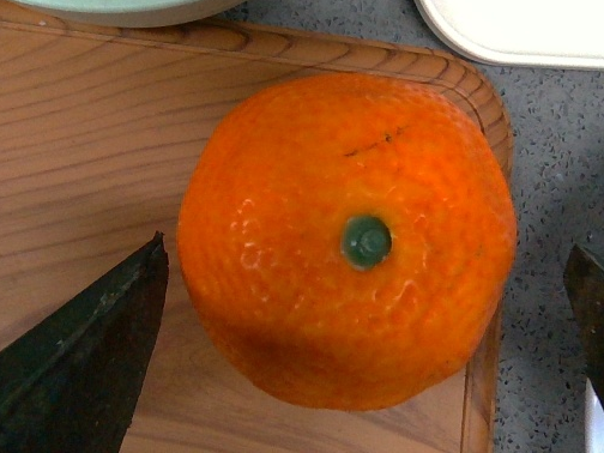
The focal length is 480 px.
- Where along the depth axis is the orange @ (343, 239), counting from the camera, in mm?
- Maybe 79 mm.
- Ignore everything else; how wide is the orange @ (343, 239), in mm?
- roughly 64 mm
